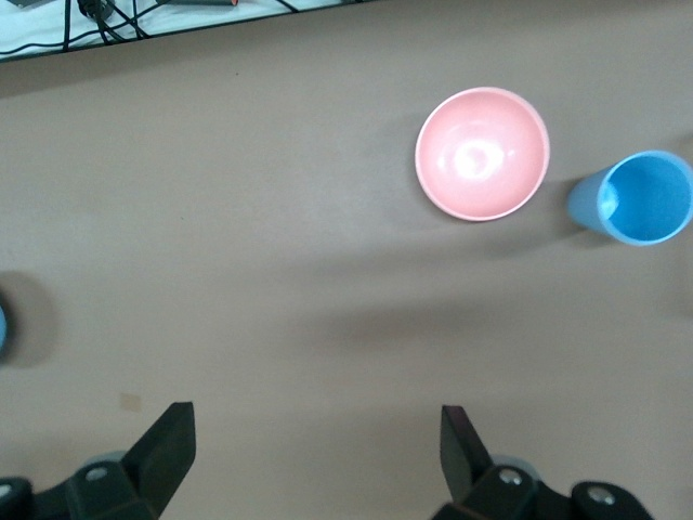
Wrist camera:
Does the width of the pink bowl near (482,145) exceed 88 mm? yes
Which is it in the photo: is the blue cup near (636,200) to the left or to the right of the pink bowl near (482,145)? right
